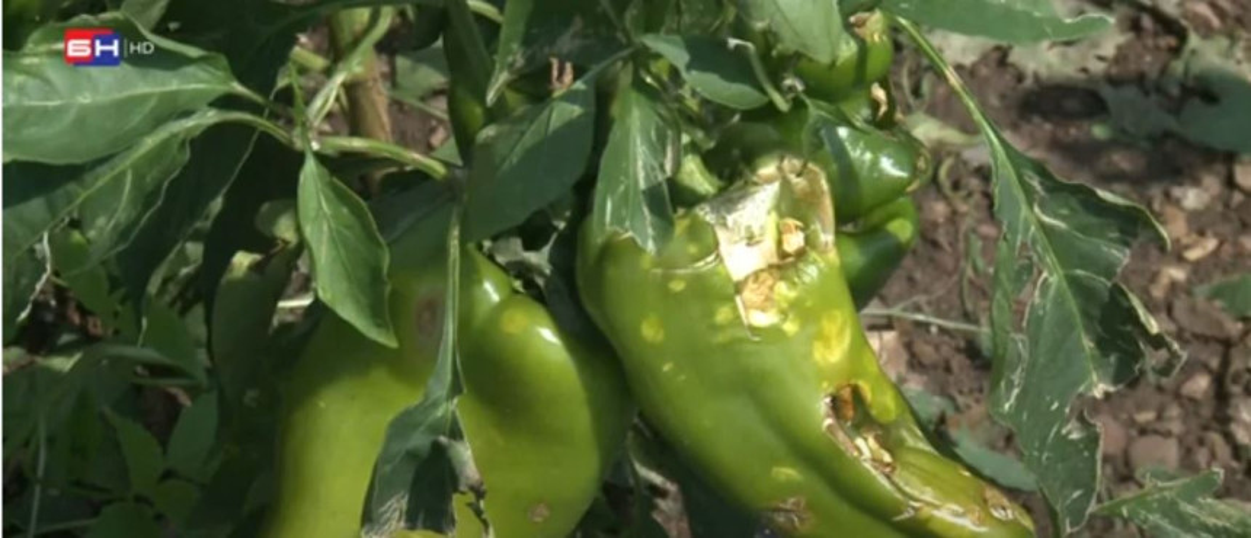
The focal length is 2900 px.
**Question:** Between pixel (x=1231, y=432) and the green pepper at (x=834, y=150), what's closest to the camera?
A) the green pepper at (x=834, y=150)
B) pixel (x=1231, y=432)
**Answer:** A

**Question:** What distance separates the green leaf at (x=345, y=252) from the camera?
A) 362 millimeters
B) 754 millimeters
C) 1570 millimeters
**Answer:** B

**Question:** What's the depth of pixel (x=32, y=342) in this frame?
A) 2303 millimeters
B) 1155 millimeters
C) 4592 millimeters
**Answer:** B

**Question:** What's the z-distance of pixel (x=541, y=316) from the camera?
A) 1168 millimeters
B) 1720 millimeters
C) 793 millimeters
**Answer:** C

